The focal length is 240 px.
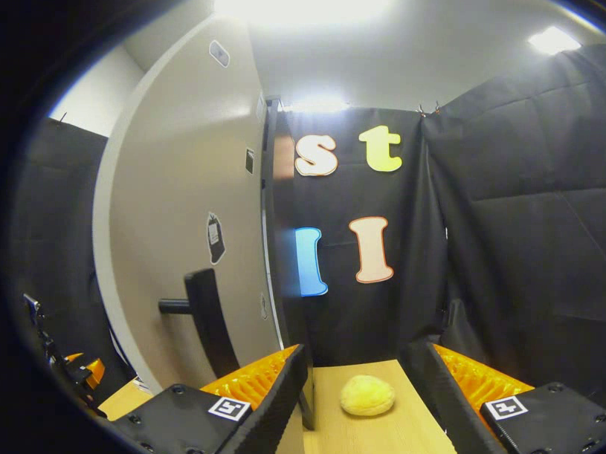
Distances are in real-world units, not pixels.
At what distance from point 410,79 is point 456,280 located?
49.56 inches

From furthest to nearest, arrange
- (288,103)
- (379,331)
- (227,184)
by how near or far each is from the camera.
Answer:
1. (288,103)
2. (379,331)
3. (227,184)

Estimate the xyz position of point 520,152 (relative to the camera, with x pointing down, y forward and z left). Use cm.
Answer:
(-28.3, 45.2, -61.1)

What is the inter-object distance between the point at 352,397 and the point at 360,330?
427 mm

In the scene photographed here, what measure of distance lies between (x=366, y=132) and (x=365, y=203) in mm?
399

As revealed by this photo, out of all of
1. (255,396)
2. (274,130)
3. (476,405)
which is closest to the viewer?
(476,405)

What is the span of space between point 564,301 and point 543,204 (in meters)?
0.305

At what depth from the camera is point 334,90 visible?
42.39 inches

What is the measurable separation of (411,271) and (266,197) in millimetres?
732

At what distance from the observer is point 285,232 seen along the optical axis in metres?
0.551

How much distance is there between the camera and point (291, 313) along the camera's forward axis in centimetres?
49.6

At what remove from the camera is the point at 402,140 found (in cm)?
97.8

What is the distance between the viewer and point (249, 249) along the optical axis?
0.344 meters

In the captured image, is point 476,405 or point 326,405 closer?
point 476,405

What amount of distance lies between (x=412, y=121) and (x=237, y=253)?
1118 mm

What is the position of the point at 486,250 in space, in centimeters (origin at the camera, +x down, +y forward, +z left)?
(7.3, 58.2, -57.2)

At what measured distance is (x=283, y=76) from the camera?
1140mm

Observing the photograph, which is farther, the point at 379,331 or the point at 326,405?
the point at 379,331

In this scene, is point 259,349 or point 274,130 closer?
point 259,349

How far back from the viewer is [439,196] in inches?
33.45

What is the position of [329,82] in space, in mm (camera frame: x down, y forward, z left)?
(-908, 1083, -75)

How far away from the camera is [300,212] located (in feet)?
3.140

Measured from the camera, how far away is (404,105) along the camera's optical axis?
1027 millimetres
